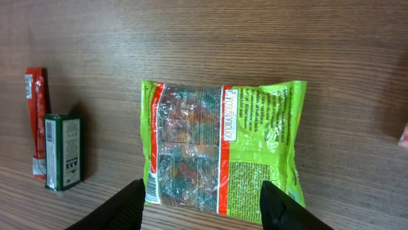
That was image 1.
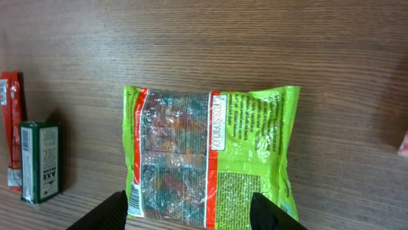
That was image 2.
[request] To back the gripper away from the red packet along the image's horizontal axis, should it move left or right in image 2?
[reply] right
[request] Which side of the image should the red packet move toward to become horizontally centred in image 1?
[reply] right
